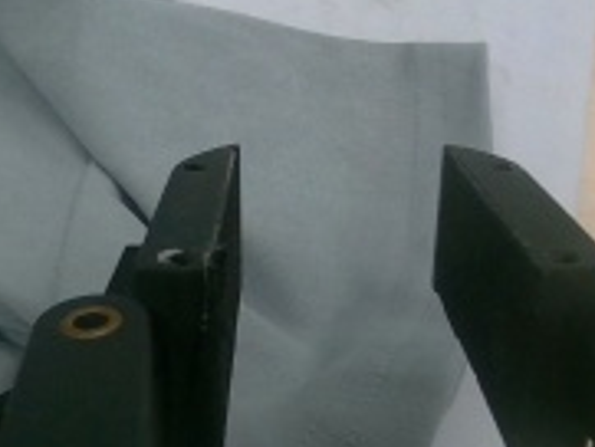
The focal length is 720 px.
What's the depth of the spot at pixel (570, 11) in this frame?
The depth is 19.9 cm.
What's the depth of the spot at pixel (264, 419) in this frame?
The depth is 13.3 cm.
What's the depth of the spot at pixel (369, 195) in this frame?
The depth is 17.2 cm.
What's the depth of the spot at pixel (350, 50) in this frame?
The depth is 19.3 cm.
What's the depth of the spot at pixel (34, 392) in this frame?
The depth is 6.0 cm.
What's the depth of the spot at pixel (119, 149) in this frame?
The depth is 17.3 cm.
